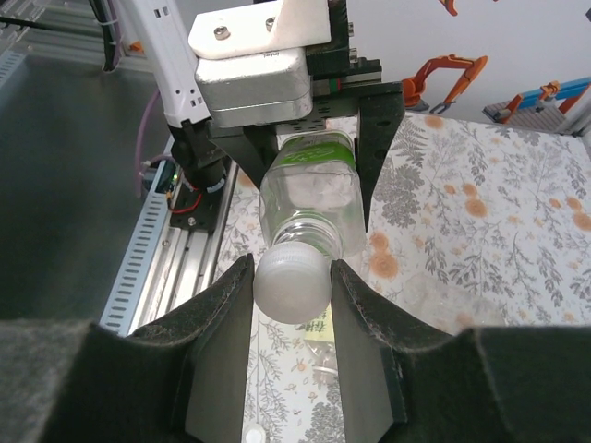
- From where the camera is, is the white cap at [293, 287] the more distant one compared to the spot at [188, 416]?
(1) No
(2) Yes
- (2)
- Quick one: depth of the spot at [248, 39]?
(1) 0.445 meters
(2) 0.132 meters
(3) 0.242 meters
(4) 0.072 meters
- (2)
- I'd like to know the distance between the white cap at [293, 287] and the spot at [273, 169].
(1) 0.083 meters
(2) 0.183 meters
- (1)
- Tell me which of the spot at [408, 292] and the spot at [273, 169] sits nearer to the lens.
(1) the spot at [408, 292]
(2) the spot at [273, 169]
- (2)
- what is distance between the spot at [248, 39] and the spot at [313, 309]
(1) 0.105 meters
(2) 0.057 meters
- (1)
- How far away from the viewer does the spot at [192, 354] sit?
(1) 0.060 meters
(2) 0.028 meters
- (1)
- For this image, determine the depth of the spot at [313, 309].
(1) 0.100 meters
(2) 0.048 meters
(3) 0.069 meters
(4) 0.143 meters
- (4)
